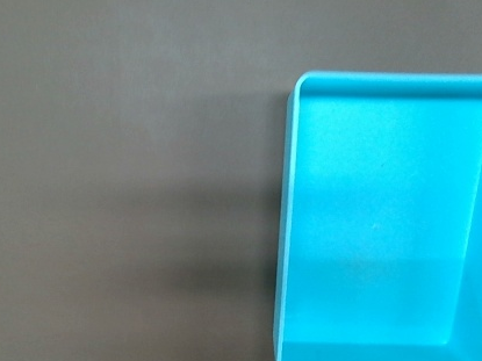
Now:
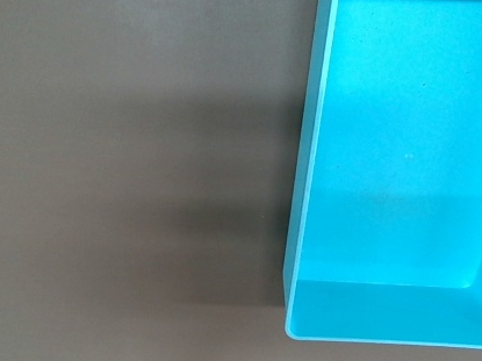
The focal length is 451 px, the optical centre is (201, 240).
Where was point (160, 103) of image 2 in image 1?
[158, 188]
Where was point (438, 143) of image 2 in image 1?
[400, 215]
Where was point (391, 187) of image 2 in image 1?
[364, 254]
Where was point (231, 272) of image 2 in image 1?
[225, 336]
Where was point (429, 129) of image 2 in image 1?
[390, 203]
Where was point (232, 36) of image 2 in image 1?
[218, 132]
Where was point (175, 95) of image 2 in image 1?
[171, 181]
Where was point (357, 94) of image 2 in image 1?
[325, 176]
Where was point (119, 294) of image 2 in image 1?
[121, 360]
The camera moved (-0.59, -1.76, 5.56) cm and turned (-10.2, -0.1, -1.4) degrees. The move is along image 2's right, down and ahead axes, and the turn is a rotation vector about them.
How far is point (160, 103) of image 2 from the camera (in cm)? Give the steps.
In image 1: (158, 188)
Lens distortion: small
With the camera's turn undone = (158, 188) rotated by (10.2, 0.1, 1.4) degrees = (160, 103)
Disparity in x = 160 - 160 = 0 px, too small to triangulate
Depth by eye ~ 44.2 cm
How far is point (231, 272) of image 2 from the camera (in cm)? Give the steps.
In image 1: (225, 336)
Lens distortion: small
With the camera's turn undone = (225, 336) rotated by (10.2, 0.1, 1.4) degrees = (224, 255)
Disparity in y = 255 - 272 = -17 px
Pixels from centre = 255 - 240 = 15 px
Depth = (focal length * move down - pixels from centre * move ahead) / disparity = (451 * (-1.76) - 15 * 5.56) / (-17) = (-793.76 - 83.4) / (-17) = -877.16 / (-17) = 51.6 cm
